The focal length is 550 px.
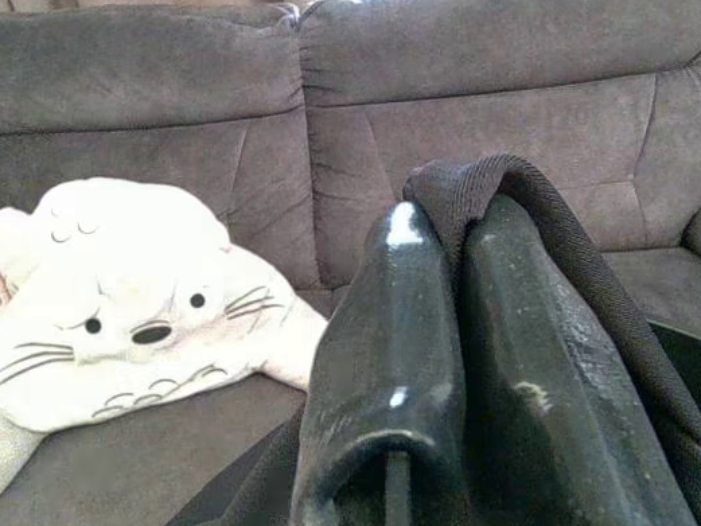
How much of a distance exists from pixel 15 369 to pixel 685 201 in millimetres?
1036

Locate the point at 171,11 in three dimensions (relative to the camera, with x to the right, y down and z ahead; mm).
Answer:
(-313, -442, 959)

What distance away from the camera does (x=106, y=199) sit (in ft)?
2.61

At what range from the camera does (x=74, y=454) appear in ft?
2.22

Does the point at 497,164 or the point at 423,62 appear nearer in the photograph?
the point at 497,164

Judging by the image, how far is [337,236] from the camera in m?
0.96

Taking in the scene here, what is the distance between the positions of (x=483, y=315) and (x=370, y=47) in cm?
94.7

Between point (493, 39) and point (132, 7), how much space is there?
634 millimetres

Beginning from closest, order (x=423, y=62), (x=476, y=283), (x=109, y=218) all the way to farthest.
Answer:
(x=476, y=283) → (x=109, y=218) → (x=423, y=62)

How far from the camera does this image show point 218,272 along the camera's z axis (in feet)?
2.29

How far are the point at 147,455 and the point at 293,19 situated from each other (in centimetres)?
75.2

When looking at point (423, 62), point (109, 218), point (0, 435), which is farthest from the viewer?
point (423, 62)

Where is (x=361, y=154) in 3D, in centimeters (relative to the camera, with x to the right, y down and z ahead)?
(2.0, -19.0, 94.7)

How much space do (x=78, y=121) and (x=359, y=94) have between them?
0.49m

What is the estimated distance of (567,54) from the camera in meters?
0.91

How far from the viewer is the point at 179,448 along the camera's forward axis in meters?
0.67

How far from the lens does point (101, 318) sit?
64.8cm

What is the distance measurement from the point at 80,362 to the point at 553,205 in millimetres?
681

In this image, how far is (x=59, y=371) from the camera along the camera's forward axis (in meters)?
0.66

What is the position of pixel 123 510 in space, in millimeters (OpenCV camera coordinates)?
(-255, 278, 631)

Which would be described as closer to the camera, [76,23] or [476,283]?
[476,283]

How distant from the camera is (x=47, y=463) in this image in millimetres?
671

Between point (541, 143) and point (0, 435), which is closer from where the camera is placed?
point (0, 435)
